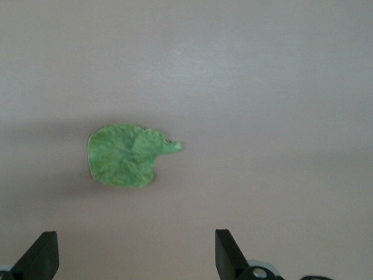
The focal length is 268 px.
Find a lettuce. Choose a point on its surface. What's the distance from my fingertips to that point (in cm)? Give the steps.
Where the fingertips would meet: pixel (137, 233), depth ≈ 16.4 cm
Lettuce: pixel (124, 156), depth ≈ 42.6 cm
Ahead = object depth − fingertip depth = 42.6 − 16.4 = 26.2 cm
Right of the fingertips ≈ -3.8 cm
Down from the fingertips ≈ -2.8 cm
Distance = √(ahead² + right² + down²) = √(26.2² + (-3.8)² + (-2.8)²) = 26.6 cm
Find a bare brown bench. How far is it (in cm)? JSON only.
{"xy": [264, 60], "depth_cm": 40.4}
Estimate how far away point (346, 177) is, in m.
0.434
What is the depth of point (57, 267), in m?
0.146
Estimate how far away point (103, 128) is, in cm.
41.9
